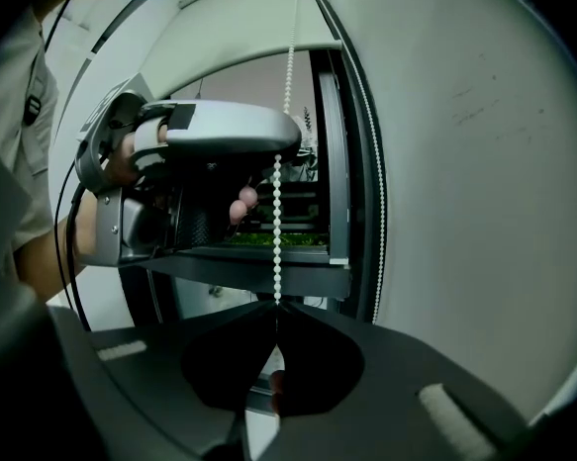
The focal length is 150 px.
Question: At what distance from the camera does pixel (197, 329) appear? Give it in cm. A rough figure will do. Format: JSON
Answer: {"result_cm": 4}

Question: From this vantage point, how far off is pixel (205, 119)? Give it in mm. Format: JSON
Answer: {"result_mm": 74}

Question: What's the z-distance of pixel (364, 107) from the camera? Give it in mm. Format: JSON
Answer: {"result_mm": 188}

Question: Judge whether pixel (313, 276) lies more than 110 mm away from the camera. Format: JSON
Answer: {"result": true}

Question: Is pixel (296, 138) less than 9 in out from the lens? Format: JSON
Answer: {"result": true}

